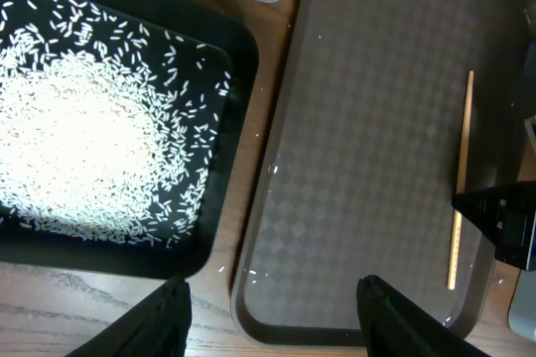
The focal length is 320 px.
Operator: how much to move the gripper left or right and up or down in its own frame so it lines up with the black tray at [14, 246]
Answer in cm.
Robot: 16.8 cm to the left / 5.9 cm down.
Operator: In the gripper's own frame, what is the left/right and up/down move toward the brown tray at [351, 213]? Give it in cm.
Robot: 7.8 cm to the right / 9.5 cm down.
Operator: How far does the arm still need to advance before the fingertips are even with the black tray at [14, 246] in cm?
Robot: About 9.7 cm.
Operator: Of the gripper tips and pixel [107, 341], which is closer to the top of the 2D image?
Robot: The gripper tips.
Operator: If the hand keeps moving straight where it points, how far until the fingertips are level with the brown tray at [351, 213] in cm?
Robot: About 19.5 cm.
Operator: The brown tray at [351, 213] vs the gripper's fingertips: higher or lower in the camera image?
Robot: Higher.
